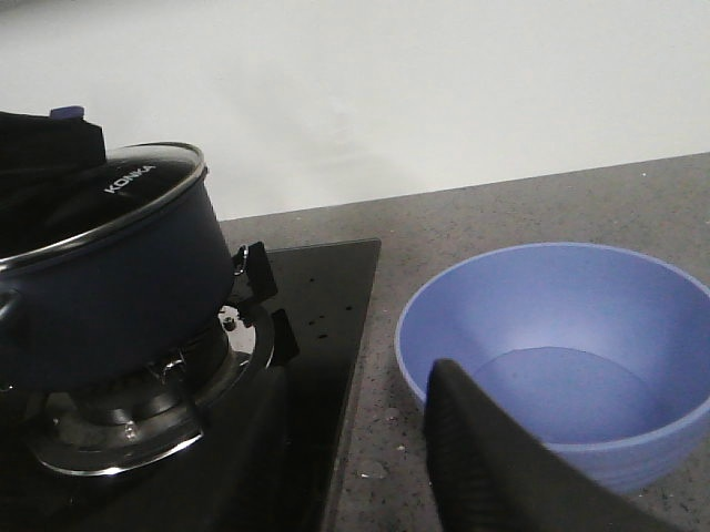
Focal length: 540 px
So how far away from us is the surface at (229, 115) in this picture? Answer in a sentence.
In camera coordinates, the surface at (229, 115) has a depth of 58.6 centimetres.
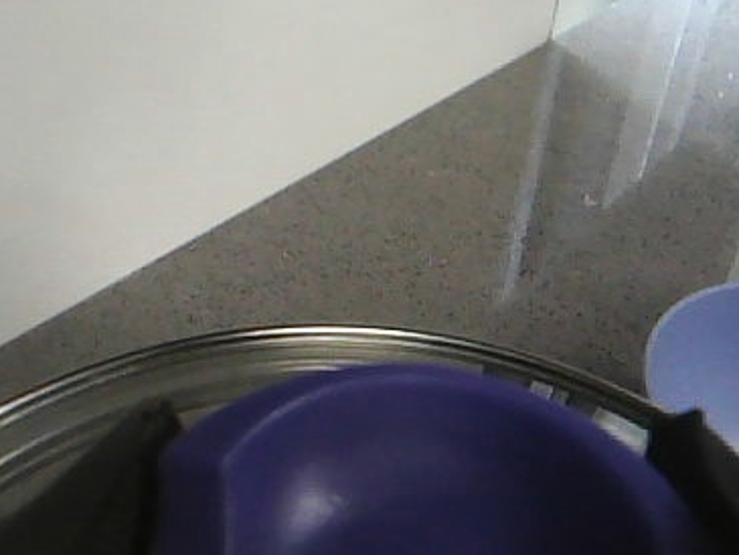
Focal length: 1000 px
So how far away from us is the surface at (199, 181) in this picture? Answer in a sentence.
In camera coordinates, the surface at (199, 181) has a depth of 47.6 centimetres.
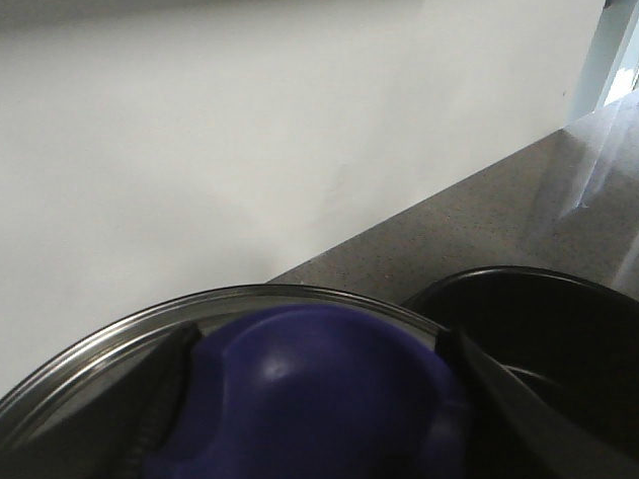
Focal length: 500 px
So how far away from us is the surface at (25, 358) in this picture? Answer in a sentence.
In camera coordinates, the surface at (25, 358) has a depth of 35.1 centimetres.
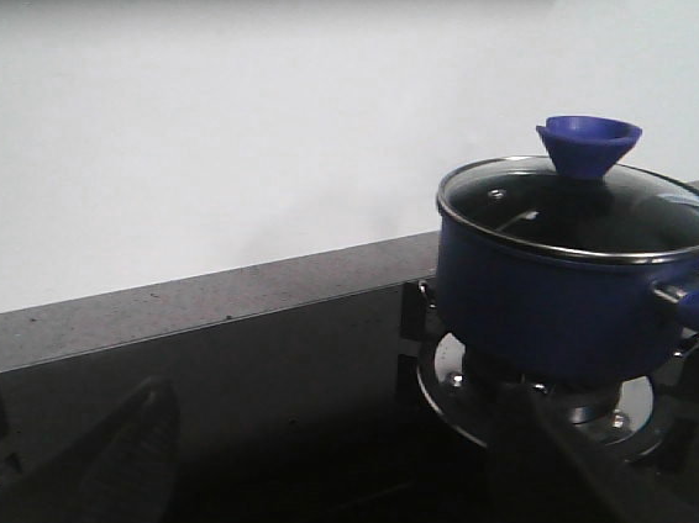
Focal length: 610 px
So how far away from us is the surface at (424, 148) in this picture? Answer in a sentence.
In camera coordinates, the surface at (424, 148) has a depth of 64.1 centimetres.
